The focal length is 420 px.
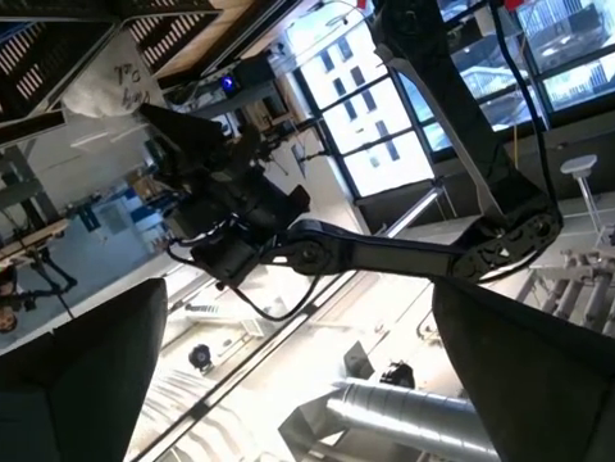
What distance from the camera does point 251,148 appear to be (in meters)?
0.41

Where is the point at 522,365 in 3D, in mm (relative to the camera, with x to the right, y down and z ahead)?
(39, 25, 80)

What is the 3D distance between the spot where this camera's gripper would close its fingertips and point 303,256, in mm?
383

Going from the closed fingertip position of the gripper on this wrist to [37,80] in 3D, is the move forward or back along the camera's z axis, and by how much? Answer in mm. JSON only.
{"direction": "forward", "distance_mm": 209}

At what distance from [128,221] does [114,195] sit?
0.919ft

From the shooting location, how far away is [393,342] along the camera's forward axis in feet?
11.07

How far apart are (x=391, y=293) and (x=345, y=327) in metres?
0.57

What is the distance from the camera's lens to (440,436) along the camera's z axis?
2.25 meters

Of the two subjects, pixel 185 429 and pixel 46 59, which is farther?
pixel 185 429

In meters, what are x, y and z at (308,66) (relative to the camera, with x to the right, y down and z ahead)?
(-0.002, -1.671, 4.252)

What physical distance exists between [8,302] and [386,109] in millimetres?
3697

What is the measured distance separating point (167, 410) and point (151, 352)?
11.873ft

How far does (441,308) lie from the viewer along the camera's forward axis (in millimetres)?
107

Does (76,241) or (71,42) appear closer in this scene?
(71,42)

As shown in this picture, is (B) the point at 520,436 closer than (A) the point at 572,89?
Yes

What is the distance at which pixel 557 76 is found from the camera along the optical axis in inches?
138.55

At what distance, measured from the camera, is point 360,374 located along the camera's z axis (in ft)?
10.45

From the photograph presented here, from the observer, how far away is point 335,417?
2.79 meters

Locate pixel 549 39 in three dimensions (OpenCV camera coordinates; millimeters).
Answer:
(1902, -1517, 3454)

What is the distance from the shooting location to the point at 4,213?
2.76 metres

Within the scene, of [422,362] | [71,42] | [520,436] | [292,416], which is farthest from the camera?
[422,362]

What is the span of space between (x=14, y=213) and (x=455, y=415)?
122.30 inches

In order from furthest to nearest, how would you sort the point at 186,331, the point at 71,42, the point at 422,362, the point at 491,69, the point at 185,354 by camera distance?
the point at 186,331 → the point at 185,354 → the point at 491,69 → the point at 422,362 → the point at 71,42

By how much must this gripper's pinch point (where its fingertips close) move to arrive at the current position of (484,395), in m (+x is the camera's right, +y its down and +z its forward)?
(0.035, 0.016, -0.021)

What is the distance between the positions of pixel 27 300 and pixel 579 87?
4.76 meters

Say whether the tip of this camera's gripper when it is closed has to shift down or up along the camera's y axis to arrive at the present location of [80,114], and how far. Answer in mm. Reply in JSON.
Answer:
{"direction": "up", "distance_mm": 127}

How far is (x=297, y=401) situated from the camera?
289.8cm
